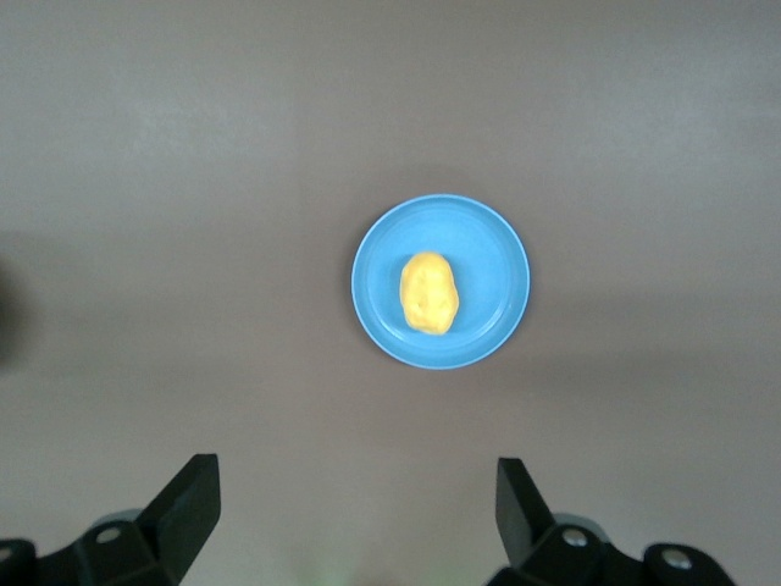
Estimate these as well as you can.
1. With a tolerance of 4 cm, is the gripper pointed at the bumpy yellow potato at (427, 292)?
No.
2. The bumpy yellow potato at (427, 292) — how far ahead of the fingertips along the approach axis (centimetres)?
34.0 cm more.
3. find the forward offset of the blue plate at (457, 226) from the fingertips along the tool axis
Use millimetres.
Looks like 376 mm.
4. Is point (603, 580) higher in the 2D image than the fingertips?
No.
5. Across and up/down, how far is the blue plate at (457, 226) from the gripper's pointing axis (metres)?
The in-plane displacement from the gripper axis to the blue plate at (457, 226) amounts to 0.085 m right and 0.093 m up.
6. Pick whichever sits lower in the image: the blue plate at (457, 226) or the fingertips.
In the image, the fingertips appear lower than the blue plate at (457, 226).
